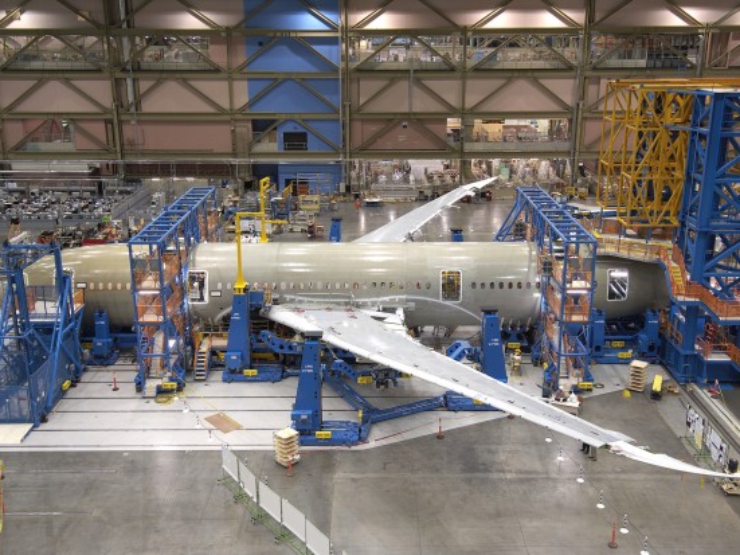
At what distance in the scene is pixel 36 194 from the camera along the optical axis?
67060 mm

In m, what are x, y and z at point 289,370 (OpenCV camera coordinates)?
(-3.47, 3.99, 31.96)

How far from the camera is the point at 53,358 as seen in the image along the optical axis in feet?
96.1

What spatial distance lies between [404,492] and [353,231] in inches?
1343

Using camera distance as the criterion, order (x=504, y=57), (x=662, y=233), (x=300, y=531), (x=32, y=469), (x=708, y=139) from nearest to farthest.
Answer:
1. (x=300, y=531)
2. (x=32, y=469)
3. (x=708, y=139)
4. (x=662, y=233)
5. (x=504, y=57)

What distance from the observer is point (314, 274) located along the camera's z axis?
33016 millimetres

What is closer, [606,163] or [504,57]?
[606,163]

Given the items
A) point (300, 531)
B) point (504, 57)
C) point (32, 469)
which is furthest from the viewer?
point (504, 57)

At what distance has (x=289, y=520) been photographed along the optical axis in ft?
70.0

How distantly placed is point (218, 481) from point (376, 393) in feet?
28.1

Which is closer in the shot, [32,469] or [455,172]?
[32,469]

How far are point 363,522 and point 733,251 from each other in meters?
19.3

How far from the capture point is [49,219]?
192 feet

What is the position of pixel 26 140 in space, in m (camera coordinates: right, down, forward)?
(-31.61, -12.59, 68.18)

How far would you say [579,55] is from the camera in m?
65.6

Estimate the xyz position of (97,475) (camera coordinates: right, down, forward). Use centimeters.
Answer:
(-906, 656, 2465)

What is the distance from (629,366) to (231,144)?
4577 cm

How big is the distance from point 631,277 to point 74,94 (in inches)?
2110

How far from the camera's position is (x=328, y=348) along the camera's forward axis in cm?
2993

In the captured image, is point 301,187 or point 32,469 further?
point 301,187

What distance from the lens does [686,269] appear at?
31962 mm

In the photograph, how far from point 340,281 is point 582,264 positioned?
10.4 meters

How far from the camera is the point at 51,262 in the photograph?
34.5m
